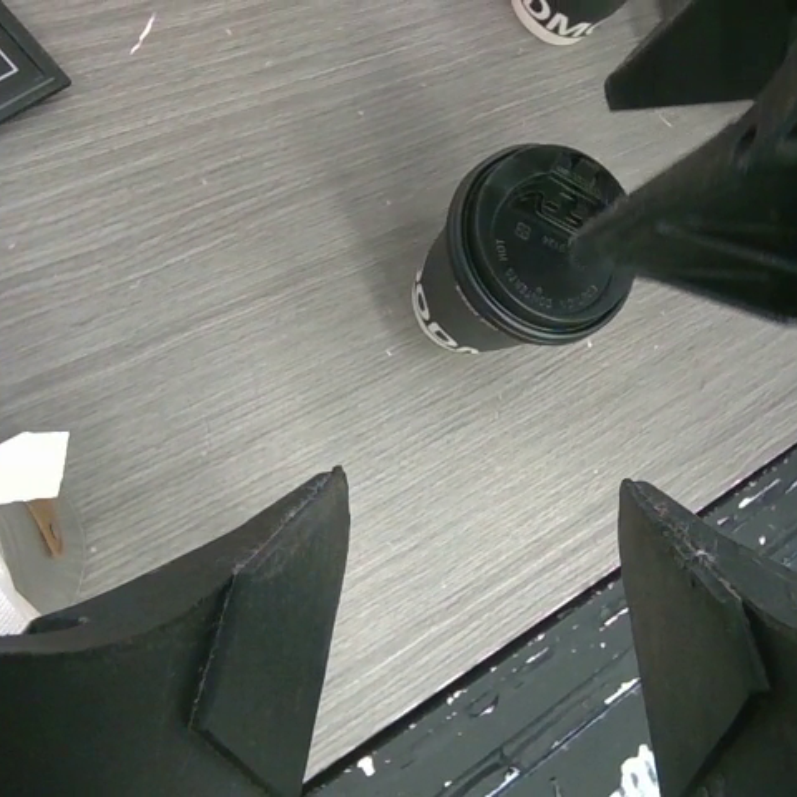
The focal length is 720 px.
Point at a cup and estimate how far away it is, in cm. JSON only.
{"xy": [500, 294], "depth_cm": 29.4}
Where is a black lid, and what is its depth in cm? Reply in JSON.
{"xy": [538, 190], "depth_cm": 29.8}
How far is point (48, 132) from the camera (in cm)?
34.0
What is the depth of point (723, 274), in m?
0.223
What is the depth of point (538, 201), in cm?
29.9
